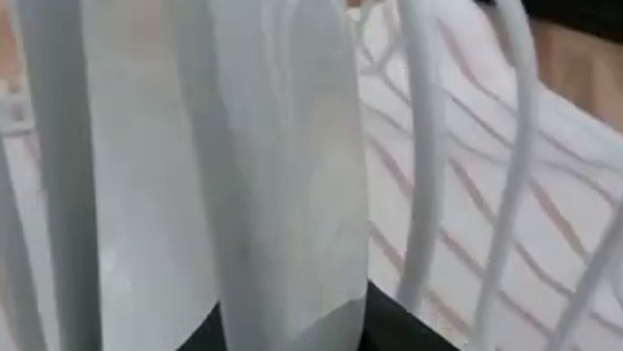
how far away is point (449, 298) from the camera in this shot Answer: 288 mm
Point (478, 142) and point (595, 93): which of them is farther from the lens? Answer: point (595, 93)
Depth to point (556, 8), please. Answer: 553 mm
